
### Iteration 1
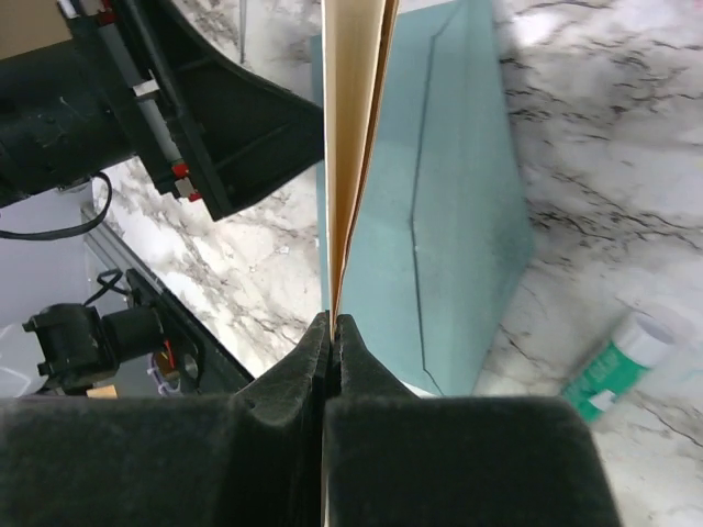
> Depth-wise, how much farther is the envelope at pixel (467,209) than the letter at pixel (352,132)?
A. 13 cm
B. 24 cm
A.
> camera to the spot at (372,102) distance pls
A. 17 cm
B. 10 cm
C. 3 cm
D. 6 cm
B.

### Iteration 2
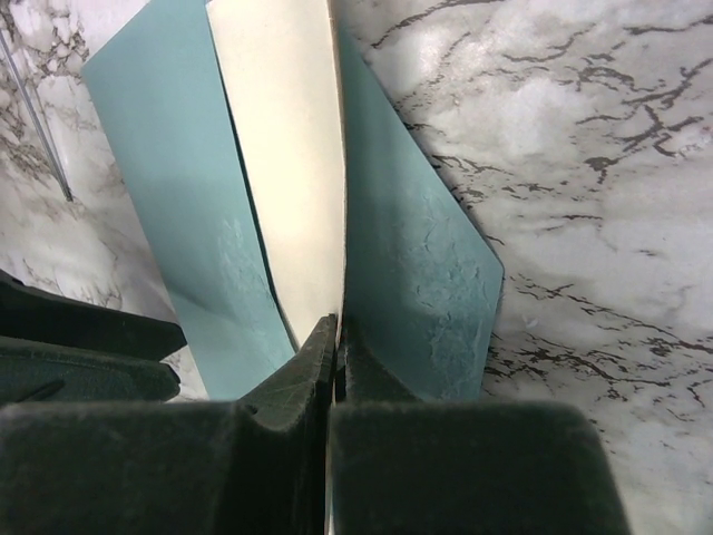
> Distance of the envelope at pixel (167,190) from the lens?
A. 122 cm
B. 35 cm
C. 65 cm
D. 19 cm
D.
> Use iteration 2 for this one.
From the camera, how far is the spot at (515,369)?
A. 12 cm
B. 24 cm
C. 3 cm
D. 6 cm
A.

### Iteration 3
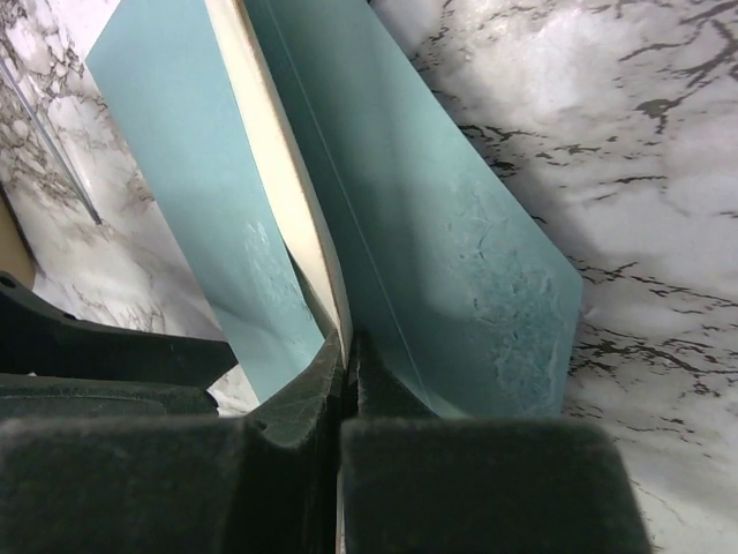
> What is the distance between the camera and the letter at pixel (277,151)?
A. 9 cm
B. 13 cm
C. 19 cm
B.
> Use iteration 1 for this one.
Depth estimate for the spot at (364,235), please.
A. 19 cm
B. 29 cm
B.
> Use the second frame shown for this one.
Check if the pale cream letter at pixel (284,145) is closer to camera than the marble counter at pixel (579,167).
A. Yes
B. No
B.
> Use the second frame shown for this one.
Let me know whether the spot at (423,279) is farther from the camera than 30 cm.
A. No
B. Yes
A.
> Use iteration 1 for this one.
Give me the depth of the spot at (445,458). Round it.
3 cm
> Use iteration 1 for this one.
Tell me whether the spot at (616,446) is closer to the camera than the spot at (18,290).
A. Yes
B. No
A.
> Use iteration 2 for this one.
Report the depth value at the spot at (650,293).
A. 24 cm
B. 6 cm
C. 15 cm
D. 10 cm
D.
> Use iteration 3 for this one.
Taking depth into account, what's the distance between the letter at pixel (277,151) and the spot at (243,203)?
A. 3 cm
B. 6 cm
A.
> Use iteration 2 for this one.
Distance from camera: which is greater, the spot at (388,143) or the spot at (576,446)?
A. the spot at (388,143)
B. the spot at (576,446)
A.
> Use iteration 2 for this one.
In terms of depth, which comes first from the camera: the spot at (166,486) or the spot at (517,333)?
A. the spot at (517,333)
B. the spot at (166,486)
B.
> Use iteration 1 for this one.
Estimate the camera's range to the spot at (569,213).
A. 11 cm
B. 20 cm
B.
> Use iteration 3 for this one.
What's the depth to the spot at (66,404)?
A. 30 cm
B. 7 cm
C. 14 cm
C.
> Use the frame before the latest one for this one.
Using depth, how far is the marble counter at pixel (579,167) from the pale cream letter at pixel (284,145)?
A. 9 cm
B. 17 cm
A.
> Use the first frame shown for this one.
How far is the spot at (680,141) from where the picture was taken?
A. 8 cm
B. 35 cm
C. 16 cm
C.
